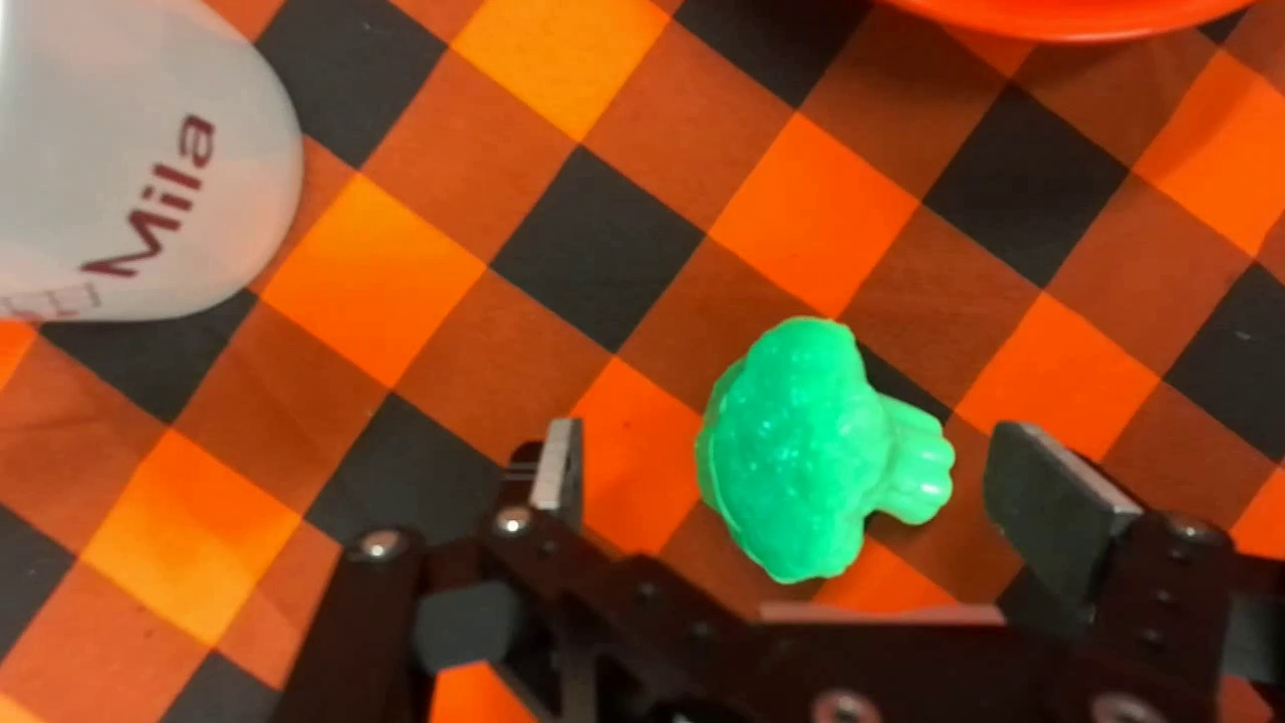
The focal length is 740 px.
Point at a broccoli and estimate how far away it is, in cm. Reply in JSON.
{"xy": [804, 452], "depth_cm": 15.7}
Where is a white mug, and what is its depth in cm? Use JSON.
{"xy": [152, 172], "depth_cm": 13.5}
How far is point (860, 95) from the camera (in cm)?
20.3
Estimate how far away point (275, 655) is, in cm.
20.2
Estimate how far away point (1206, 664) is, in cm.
8.2
